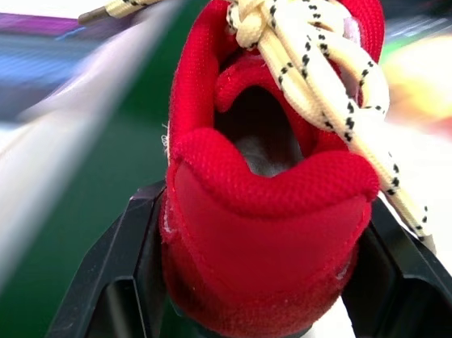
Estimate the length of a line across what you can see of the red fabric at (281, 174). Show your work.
Real size ~ 3.9 cm
Opposite edges: (170, 164), (377, 183)
Size in the image = sqrt((377 - 170)**2 + (183 - 164)**2) = 208 px
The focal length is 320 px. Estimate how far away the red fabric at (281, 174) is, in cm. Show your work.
Distance = focal length * real size / size in the image = 320 * 3.9 / 208 = 6.0 cm
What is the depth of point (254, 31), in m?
0.067
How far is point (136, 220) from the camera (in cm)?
7.4
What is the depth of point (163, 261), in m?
0.075
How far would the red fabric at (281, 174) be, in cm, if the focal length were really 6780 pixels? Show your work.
Distance = focal length * real size / size in the image = 6780 * 3.9 / 208 = 127.1 cm
